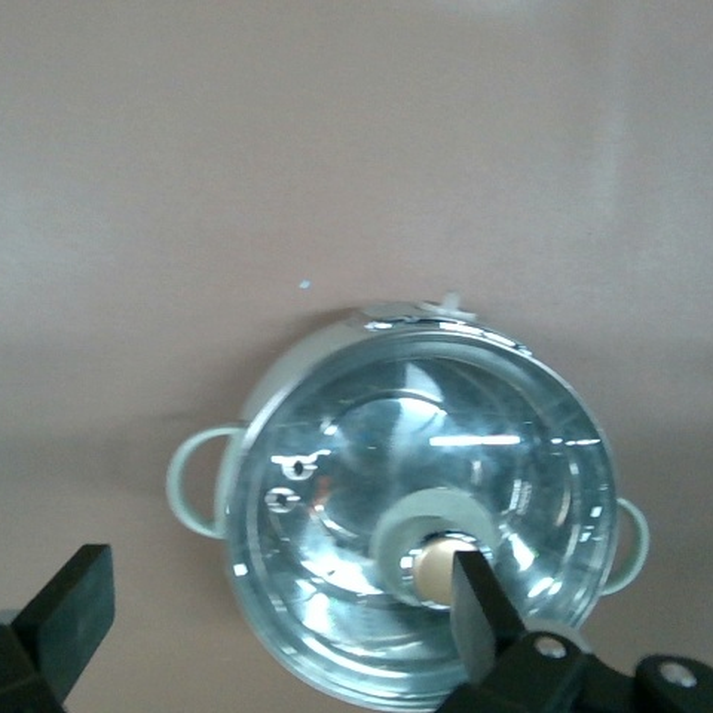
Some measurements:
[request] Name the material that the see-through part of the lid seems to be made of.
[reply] Clear glass
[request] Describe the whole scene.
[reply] A round, pale pot with two side handles and a lid sits on a plain brownish surface. Bright reflections cover the lid, and the black fingers of a gripper reach in from the bottom of the view.
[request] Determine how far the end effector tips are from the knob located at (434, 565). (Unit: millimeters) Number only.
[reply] 144
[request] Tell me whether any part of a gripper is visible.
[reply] Yes, black gripper fingers are visible.
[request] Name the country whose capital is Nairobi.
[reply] Kenya
